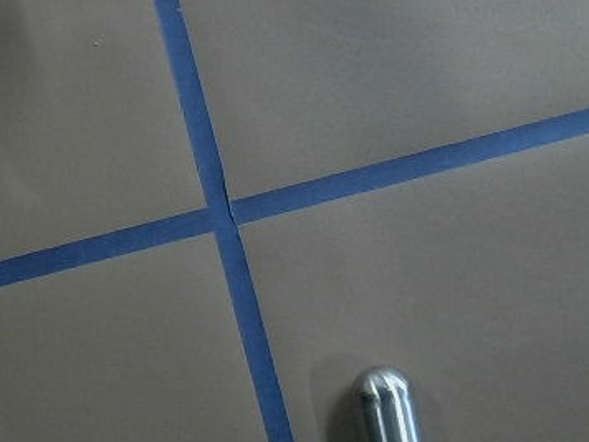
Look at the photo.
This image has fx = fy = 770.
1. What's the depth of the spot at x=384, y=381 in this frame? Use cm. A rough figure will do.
29 centimeters
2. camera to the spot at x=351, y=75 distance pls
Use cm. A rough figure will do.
32 centimeters
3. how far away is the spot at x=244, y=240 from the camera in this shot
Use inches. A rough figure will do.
12 inches
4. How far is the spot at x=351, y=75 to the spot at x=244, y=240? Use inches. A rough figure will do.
3 inches
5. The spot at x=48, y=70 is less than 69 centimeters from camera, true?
yes
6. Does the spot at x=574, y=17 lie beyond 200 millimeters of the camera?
yes
